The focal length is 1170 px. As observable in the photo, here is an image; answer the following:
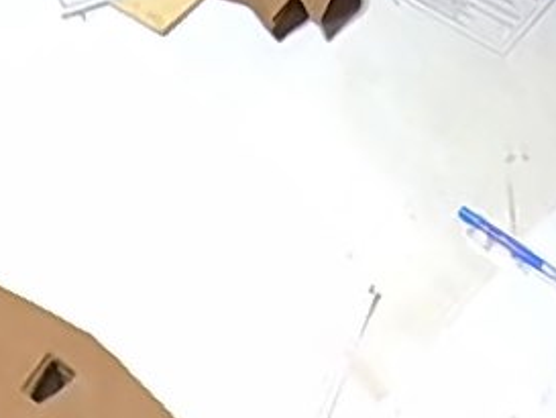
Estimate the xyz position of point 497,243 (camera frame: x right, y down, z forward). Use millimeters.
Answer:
(116, 18, 615)

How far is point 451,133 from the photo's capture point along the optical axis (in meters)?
0.66

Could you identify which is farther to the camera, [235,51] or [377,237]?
[235,51]

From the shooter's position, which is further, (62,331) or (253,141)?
(253,141)

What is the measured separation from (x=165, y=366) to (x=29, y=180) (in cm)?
13.7

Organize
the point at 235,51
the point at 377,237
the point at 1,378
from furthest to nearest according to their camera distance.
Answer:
the point at 235,51 > the point at 377,237 > the point at 1,378

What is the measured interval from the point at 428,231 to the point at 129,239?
0.16 metres

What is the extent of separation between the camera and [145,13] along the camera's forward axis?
69.7cm

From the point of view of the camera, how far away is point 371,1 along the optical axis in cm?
71.3

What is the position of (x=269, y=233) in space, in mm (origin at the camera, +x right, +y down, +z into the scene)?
(-4, 13, 640)

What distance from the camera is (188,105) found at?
2.227ft

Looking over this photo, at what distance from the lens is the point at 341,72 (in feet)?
2.26

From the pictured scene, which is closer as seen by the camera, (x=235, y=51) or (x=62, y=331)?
(x=62, y=331)

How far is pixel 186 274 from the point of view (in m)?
0.63

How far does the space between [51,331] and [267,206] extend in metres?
0.15

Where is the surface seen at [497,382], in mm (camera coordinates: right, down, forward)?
(109, 86, 579)

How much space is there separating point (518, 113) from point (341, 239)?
0.424 ft

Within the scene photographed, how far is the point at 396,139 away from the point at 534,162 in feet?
0.26

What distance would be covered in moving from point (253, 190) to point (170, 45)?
10.5 centimetres

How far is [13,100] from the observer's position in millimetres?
678

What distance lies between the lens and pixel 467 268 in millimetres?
613

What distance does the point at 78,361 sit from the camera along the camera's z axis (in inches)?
21.50

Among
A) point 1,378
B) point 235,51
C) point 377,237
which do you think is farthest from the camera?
point 235,51
